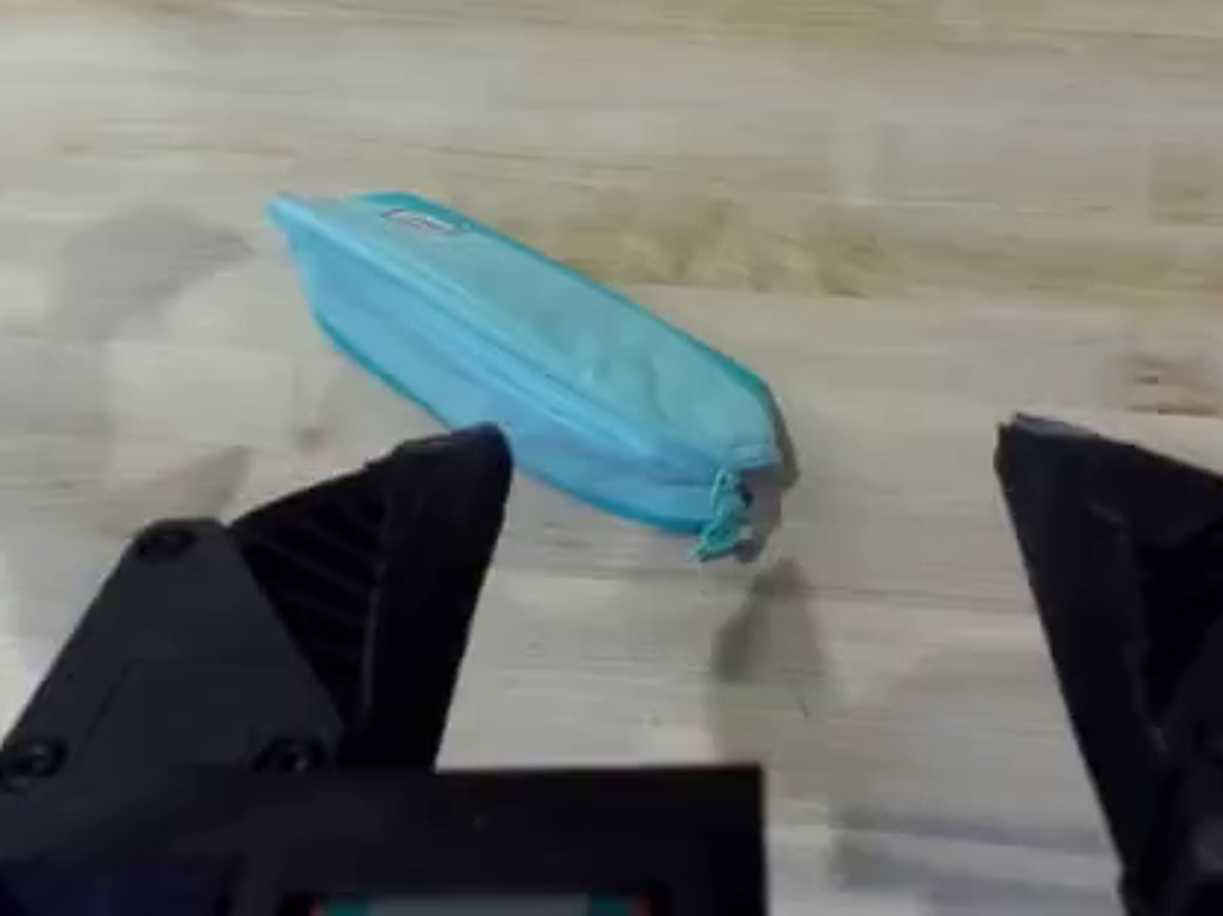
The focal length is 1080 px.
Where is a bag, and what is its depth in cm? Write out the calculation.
Position in the image: (520, 351)
Edges: (282, 232), (748, 473)
Span in the image = sqrt((748 - 282)**2 + (473 - 232)**2) = 525 px
True span ~ 20.6 cm
Distance = focal length * true span / span in the image = 1080 * 20.6 / 525 = 42.4 cm
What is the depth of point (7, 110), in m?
0.55
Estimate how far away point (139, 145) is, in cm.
54.3
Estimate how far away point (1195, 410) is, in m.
0.47
